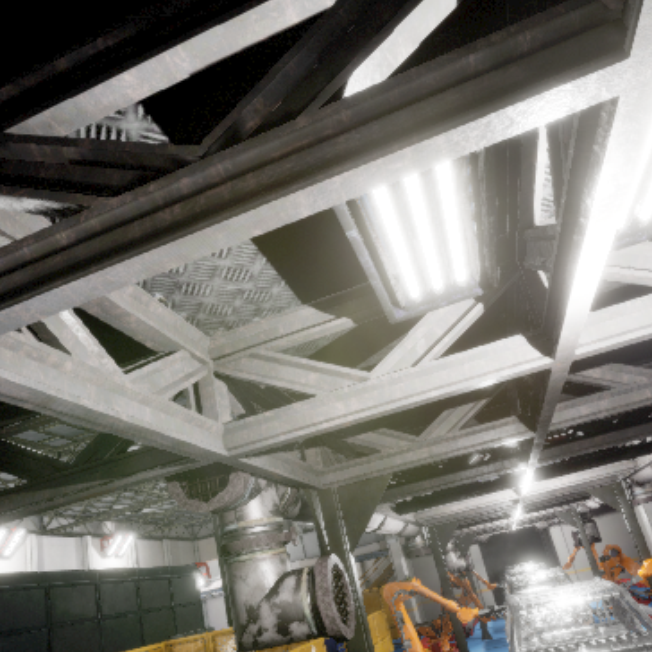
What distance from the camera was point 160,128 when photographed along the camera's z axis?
2.18 meters

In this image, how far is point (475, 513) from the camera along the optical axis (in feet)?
39.7

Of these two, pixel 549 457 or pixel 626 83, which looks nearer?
pixel 626 83

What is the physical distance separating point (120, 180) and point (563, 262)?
5.54 ft

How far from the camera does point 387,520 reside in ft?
28.2

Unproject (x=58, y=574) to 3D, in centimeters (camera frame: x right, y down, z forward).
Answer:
(-728, 674, 1462)

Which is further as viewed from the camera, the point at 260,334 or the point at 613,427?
the point at 613,427

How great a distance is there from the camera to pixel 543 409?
13.1 ft

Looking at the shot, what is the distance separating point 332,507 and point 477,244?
3122 mm

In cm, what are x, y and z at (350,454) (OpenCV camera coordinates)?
(28, 156, 673)

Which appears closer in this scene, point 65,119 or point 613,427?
point 65,119

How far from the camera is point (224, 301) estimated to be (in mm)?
3362

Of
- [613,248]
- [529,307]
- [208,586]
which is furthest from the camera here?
[208,586]

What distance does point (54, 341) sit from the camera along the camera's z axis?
2259 millimetres

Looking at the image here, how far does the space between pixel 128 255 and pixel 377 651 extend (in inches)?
784

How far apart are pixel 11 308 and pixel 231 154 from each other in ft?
2.36

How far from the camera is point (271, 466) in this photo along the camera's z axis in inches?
162

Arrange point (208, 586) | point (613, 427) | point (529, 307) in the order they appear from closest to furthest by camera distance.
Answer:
point (529, 307), point (613, 427), point (208, 586)

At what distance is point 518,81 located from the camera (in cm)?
136

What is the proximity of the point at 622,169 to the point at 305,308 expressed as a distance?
2.20 m

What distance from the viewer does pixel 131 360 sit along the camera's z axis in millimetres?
3756

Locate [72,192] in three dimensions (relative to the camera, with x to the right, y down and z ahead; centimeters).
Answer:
(-70, -36, 162)

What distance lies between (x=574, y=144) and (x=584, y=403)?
3.59 m
